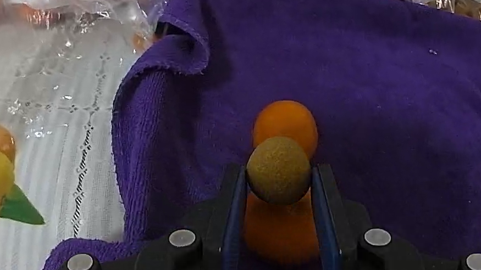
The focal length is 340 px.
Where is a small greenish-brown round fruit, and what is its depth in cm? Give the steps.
Pixel: (277, 171)
Edges: (278, 136), (278, 204)
Span in pixels = 204 - 136 = 68 px
Physical span ~ 2.4 cm
Depth = focal length * physical span / span in pixels = 340 * 2.4 / 68 = 12.0 cm
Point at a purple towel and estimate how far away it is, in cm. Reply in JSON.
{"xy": [393, 79], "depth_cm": 23.6}
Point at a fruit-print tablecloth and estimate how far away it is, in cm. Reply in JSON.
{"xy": [8, 145], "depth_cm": 14.1}
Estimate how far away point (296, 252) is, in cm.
11.9
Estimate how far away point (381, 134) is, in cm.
19.8
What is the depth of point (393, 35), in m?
0.259
